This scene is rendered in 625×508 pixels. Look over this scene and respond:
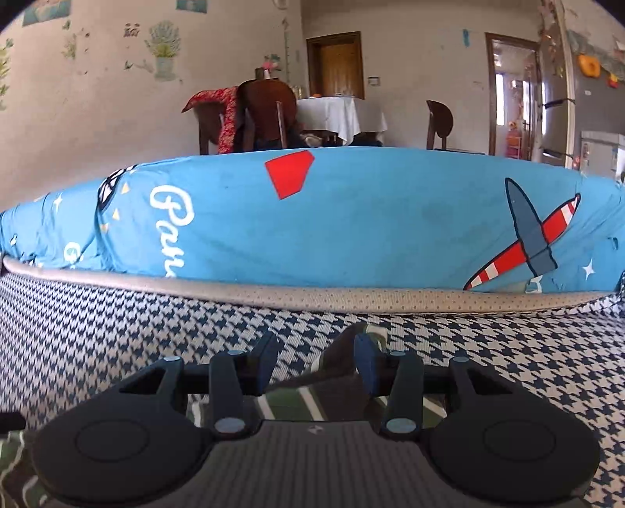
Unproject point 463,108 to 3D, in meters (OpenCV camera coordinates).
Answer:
(1.857, -2.034, 2.860)

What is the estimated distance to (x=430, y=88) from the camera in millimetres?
2926

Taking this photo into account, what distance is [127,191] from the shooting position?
14.78 inches

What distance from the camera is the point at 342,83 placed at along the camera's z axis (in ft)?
11.358

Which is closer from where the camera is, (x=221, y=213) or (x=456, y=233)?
(x=456, y=233)

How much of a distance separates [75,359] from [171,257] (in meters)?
0.198

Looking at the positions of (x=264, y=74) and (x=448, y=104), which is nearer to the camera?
(x=264, y=74)

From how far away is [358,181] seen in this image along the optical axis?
31.1cm

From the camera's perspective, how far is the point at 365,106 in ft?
5.751

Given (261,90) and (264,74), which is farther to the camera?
(264,74)

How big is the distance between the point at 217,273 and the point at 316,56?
168.15 inches

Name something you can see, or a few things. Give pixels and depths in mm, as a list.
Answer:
- white-clothed table (340, 111): 1566 mm
- garment (313, 399): 171 mm
- blue cover (371, 219): 315 mm

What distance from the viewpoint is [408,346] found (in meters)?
0.255

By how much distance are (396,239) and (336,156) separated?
0.383ft

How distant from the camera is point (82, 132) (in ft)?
3.337

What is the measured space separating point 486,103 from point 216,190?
383.8cm

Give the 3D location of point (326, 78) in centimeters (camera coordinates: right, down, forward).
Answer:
(16.7, -274.9, 350.0)

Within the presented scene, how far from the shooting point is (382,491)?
0.037m
